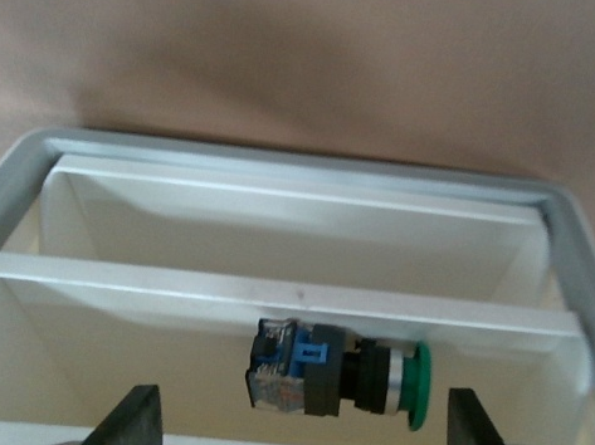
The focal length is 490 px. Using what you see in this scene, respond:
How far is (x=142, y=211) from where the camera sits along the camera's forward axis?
269mm

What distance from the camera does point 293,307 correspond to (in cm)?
20.0

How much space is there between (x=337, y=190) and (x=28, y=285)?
0.471 ft

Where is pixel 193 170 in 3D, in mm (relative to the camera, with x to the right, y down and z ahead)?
(-53, -27, 254)

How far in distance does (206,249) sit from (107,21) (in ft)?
0.412

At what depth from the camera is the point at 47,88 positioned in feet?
0.841

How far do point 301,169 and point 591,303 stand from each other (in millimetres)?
148

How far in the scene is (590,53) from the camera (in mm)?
200

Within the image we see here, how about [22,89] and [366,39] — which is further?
[22,89]

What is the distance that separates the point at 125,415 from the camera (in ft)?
0.433

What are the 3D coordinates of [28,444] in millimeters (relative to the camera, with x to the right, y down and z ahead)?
(-86, 71, 161)

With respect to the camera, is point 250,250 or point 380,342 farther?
point 250,250

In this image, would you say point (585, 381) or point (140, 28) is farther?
point (140, 28)

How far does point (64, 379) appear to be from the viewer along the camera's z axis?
0.261m

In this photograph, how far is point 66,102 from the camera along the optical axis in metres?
0.260

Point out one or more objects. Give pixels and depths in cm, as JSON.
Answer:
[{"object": "green-capped button", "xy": [337, 377], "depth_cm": 20.3}]

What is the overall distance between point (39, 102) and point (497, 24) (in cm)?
22.7

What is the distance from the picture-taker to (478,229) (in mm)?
251
